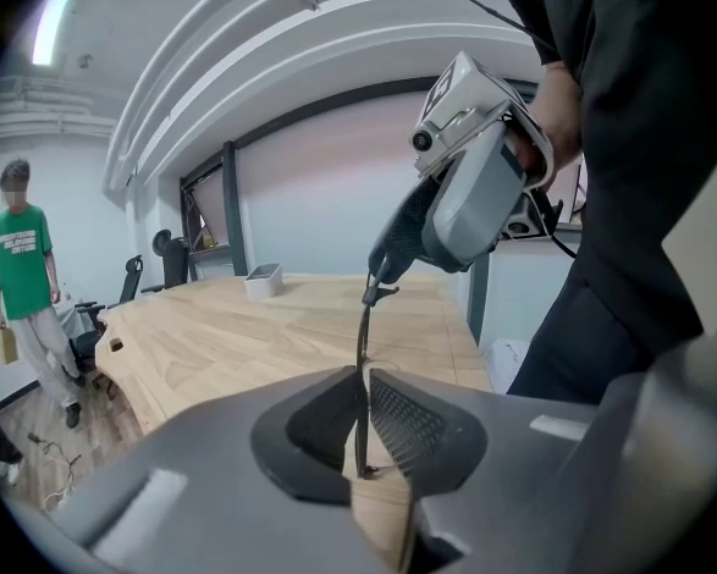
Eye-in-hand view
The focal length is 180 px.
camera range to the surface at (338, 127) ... 91.0 centimeters.
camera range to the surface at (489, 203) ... 5.9 centimeters.
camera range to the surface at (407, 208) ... 13.1 centimeters.
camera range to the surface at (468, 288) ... 93.9 centimeters.
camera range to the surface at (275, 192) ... 117.8 centimeters.
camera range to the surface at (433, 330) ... 28.7 centimeters.
